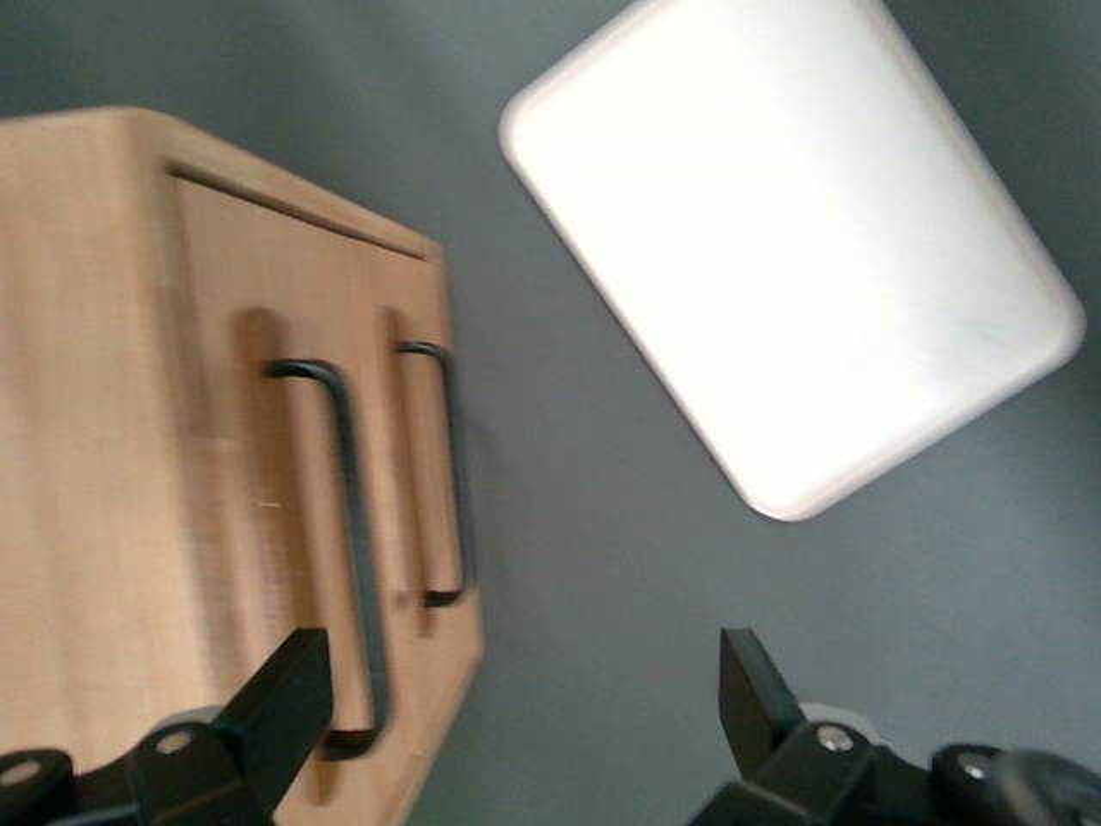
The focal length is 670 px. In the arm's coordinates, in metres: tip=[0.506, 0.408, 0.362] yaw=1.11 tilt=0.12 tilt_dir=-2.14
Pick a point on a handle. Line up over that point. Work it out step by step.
Handle: at (346, 744)
Where the gripper would land: (606, 424)
Offset right in the picture ~ -0.101 m
Offset up in the picture ~ -0.105 m
Picture right, in the arm's axes = (cos(yaw), sin(yaw)) = (cos(1.11), sin(1.11)) = (0.445, 0.896)
Picture up, in the arm's axes = (-sin(yaw), cos(yaw)) = (-0.896, 0.445)
Move = offset right * picture right + offset up * picture up = -0.101 * (0.445, 0.896) + (-0.105) * (-0.896, 0.445) = (0.049, -0.137) m
Goal = tip + move = (0.506, 0.408) + (0.049, -0.137) = (0.555, 0.271) m
Length of the move = sqrt(0.049**2 + (-0.137)**2) = 0.145 m
Already lined up (within 0.02 m)? 0.145 >= 0.02, so no
